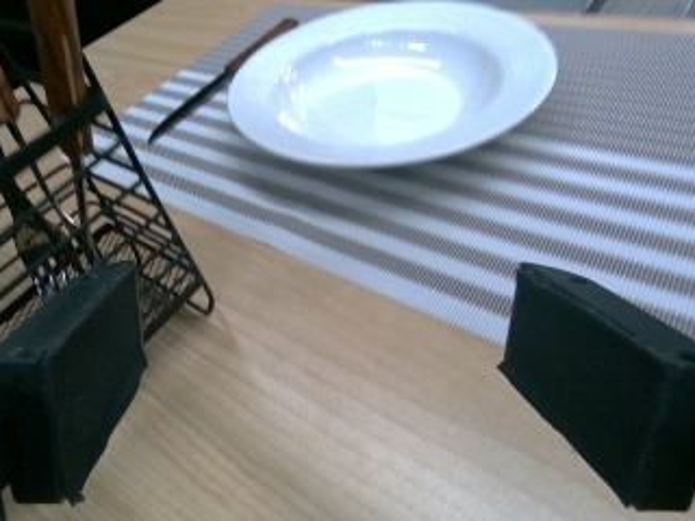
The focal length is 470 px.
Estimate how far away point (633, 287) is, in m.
0.208
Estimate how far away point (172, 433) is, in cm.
20.8
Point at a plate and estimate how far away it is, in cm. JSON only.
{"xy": [392, 83], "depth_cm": 35.1}
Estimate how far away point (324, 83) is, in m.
0.362
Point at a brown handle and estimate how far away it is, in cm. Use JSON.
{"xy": [64, 35], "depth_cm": 13.5}
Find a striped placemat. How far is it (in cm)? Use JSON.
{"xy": [600, 194], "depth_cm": 24.7}
